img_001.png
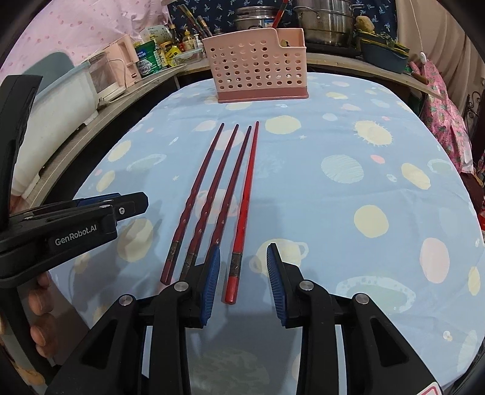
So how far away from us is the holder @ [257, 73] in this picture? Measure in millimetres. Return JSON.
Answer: {"estimate_mm": 282}
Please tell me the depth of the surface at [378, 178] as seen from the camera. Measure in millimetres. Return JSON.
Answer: {"estimate_mm": 164}
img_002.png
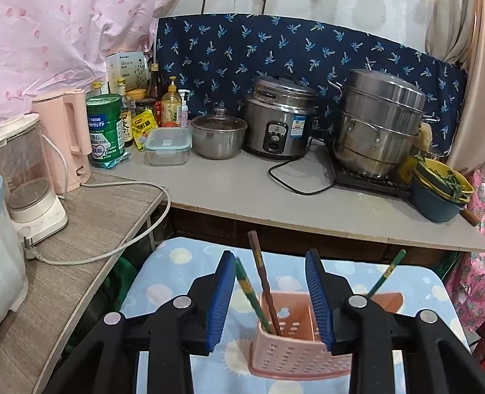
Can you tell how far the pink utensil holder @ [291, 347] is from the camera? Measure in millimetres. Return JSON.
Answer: {"estimate_mm": 214}
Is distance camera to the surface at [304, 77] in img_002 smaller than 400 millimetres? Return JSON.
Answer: {"estimate": false}
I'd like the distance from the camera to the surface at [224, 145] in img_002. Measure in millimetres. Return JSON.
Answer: {"estimate_mm": 758}
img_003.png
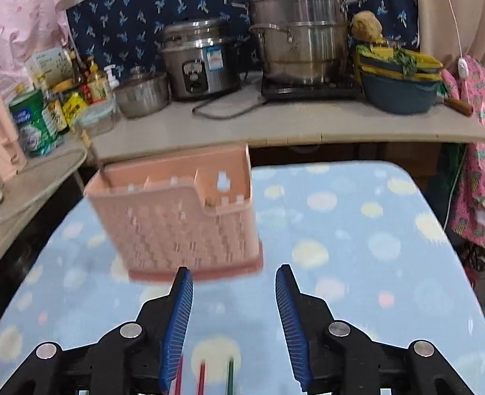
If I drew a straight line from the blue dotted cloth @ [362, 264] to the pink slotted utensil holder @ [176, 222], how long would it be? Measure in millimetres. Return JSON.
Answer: {"estimate_mm": 229}
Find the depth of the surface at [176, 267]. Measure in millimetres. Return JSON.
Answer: {"estimate_mm": 342}
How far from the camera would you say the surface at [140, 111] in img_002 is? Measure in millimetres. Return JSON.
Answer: {"estimate_mm": 798}
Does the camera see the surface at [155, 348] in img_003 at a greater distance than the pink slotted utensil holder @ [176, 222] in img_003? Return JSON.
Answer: {"estimate": false}
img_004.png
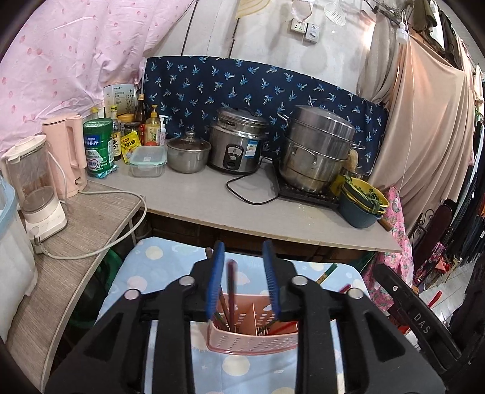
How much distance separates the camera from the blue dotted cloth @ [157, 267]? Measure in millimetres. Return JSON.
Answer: {"estimate_mm": 391}
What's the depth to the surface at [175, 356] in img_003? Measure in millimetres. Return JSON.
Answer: {"estimate_mm": 78}
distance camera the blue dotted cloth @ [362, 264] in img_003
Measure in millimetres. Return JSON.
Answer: {"estimate_mm": 331}
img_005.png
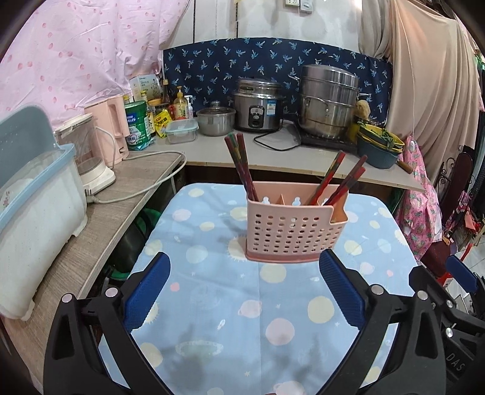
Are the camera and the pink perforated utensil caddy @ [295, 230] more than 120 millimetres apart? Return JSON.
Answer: {"estimate": true}
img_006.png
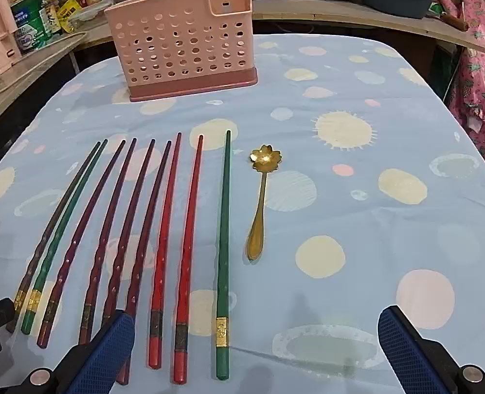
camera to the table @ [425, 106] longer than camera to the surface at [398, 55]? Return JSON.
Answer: {"estimate": false}
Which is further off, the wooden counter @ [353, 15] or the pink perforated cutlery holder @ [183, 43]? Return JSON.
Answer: {"estimate": "wooden counter"}
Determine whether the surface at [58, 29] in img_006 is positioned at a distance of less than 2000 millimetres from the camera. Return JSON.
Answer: {"estimate": true}
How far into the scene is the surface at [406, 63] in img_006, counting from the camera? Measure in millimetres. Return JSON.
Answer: {"estimate_mm": 444}
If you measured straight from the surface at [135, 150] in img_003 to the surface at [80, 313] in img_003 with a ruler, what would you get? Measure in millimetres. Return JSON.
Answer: {"estimate_mm": 424}
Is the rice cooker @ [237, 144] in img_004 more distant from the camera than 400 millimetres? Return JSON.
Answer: {"estimate": true}
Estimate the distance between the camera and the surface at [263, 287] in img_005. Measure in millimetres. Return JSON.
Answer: {"estimate_mm": 307}
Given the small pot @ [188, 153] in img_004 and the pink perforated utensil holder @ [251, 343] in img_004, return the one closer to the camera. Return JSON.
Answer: {"estimate": "pink perforated utensil holder"}
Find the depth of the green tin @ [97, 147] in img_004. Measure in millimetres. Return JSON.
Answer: {"estimate_mm": 490}
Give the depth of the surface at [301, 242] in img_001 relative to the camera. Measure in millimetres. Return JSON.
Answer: {"estimate_mm": 143}
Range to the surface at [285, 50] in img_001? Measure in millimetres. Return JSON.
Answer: {"estimate_mm": 239}
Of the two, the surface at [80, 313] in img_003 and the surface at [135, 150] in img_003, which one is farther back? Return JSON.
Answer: {"estimate": "surface at [135, 150] in img_003"}
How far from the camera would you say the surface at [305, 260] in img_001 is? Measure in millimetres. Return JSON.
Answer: {"estimate_mm": 133}
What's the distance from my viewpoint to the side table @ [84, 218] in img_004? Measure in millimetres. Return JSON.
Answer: {"estimate_mm": 355}
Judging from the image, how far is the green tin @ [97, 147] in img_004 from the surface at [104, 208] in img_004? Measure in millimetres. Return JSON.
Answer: {"estimate_mm": 251}
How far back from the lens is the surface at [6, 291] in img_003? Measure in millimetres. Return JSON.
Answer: {"estimate_mm": 506}
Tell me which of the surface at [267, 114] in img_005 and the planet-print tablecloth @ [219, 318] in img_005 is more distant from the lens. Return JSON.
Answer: {"estimate": "surface at [267, 114] in img_005"}
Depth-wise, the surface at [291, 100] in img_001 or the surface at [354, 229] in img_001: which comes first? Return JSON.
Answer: {"estimate": "surface at [354, 229] in img_001"}
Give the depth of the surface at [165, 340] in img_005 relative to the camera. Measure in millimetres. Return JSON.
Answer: {"estimate_mm": 215}
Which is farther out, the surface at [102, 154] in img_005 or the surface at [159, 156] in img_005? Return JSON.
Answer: {"estimate": "surface at [159, 156] in img_005"}
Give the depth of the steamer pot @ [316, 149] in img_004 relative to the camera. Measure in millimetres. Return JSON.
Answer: {"estimate_mm": 626}
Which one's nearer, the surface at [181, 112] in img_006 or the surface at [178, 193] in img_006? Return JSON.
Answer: {"estimate": "surface at [178, 193] in img_006"}
